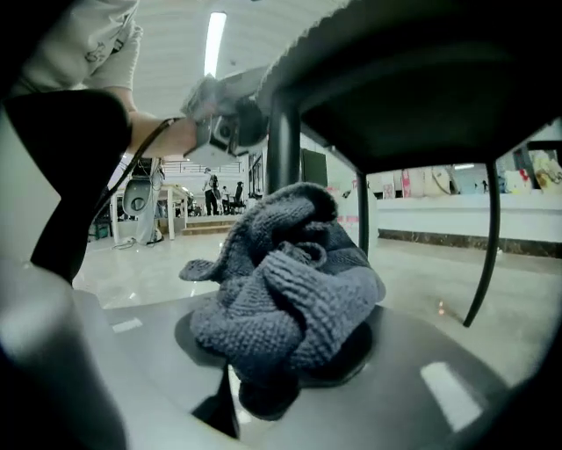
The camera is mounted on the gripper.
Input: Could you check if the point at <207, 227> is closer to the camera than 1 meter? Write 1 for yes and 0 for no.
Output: 0
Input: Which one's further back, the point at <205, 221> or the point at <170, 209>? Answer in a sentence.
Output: The point at <205, 221> is more distant.
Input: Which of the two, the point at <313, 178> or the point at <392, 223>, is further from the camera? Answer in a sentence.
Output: That's the point at <313, 178>.
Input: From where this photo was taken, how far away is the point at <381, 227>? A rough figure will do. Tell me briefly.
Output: Somewhere near 1.2 meters.
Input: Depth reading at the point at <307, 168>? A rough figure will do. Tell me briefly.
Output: Close to 1.5 meters.
